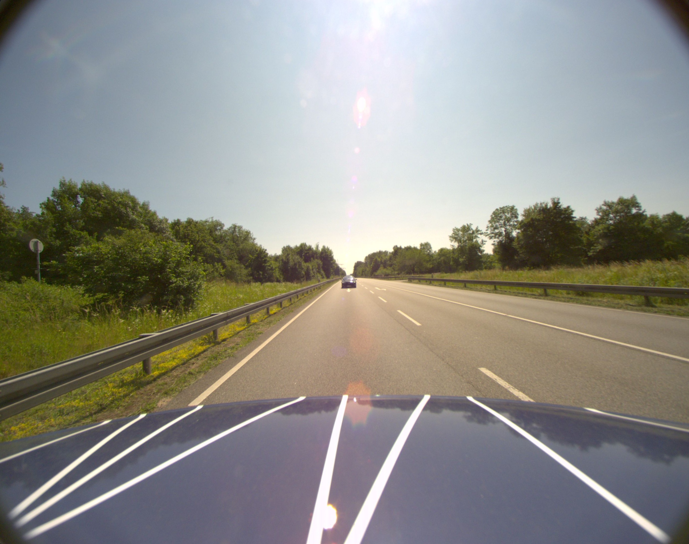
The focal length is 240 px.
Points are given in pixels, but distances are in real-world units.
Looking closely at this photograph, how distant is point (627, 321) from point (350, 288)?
70.8 ft

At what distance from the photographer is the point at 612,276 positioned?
12.4m

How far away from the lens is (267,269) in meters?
38.9

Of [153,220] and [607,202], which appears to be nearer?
[153,220]

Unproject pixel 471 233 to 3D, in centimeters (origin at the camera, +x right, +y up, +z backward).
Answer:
(3133, 1025, -6021)

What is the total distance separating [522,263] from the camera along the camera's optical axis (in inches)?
1346

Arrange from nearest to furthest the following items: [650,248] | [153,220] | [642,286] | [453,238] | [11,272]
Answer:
[642,286] < [11,272] < [153,220] < [650,248] < [453,238]

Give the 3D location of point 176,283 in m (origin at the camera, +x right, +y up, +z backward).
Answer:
(-5.87, -0.32, -8.39)

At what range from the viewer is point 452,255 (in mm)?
74800

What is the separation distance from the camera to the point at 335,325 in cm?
794

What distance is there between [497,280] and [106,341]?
71.2 feet

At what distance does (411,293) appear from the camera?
716 inches

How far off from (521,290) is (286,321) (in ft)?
51.1

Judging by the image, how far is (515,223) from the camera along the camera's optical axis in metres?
38.8

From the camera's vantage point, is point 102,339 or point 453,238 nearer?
point 102,339

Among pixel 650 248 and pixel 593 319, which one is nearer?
pixel 593 319

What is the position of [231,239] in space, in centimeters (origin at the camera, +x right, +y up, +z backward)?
(-2345, 725, -4951)

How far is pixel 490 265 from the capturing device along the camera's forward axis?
7889 centimetres

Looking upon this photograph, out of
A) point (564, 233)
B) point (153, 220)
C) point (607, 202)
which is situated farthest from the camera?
point (607, 202)

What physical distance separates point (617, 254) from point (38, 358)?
66256 mm

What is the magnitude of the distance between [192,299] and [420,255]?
2337 inches

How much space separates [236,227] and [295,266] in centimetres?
2548

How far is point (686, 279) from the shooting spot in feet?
29.8
